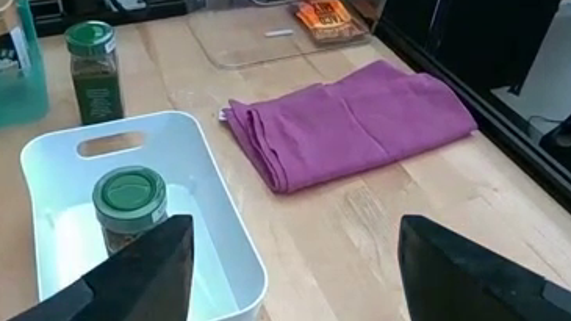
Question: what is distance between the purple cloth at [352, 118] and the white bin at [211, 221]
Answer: They're about 0.206 metres apart.

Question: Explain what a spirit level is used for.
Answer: A spirit level is used to check whether a surface is perfectly horizontal or vertical.

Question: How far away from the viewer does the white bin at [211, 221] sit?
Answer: 0.406 metres.

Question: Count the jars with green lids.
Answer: two

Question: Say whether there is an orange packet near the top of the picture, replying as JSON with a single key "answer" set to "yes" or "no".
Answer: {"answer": "yes"}

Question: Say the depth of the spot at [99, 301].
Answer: Depth: 0.066 metres.

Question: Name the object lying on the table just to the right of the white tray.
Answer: a folded purple cloth

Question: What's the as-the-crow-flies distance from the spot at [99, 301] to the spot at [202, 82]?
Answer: My estimate is 0.537 metres.

